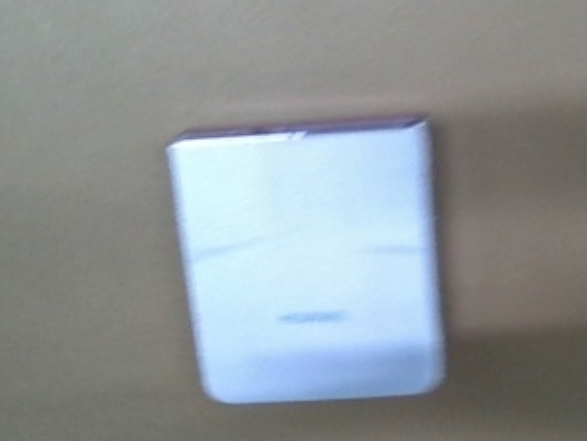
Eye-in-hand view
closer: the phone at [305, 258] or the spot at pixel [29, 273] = phone at [305, 258]
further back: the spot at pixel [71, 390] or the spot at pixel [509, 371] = spot at pixel [71, 390]
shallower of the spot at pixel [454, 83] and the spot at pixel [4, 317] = spot at pixel [454, 83]
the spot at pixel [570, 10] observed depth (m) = 0.20
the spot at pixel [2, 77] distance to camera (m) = 0.24
